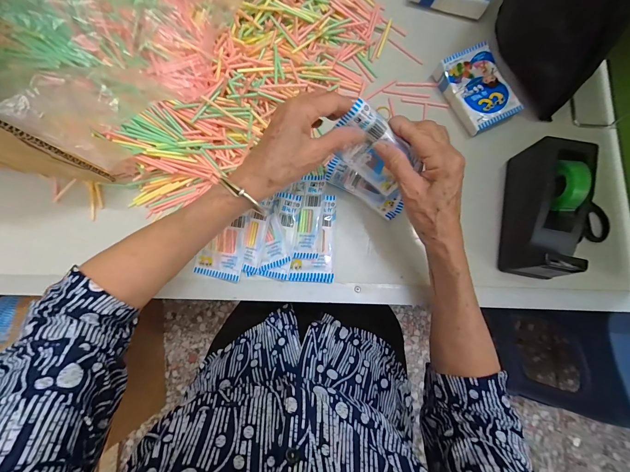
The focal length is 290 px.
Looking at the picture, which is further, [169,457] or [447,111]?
[447,111]

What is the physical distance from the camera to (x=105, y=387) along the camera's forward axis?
0.244m

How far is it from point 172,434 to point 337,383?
0.616 feet

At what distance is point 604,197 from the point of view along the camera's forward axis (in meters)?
0.382

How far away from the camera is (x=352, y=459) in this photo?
244 mm

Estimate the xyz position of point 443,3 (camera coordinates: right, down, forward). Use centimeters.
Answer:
(18.3, -33.1, 41.7)

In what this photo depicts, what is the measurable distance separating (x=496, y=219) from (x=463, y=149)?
108 mm

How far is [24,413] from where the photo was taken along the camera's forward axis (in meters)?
0.184

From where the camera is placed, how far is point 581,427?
957 mm

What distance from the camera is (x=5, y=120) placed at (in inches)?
9.45

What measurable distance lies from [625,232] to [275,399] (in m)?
0.457

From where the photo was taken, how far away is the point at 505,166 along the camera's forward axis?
0.386 meters

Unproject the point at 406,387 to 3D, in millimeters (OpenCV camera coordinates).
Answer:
(134, 224, 432)

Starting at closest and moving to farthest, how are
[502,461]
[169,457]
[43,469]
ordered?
[43,469]
[169,457]
[502,461]

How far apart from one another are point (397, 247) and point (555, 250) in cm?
16.7

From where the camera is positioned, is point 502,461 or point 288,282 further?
point 288,282

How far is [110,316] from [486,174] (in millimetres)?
462

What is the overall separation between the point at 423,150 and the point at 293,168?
0.400 ft

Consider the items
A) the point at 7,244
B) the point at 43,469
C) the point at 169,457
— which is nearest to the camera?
the point at 43,469

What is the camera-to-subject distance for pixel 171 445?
0.225 metres

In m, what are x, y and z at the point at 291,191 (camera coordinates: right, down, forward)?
(-0.030, -0.058, 0.380)

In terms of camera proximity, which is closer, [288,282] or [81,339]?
[81,339]

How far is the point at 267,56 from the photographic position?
40.0cm
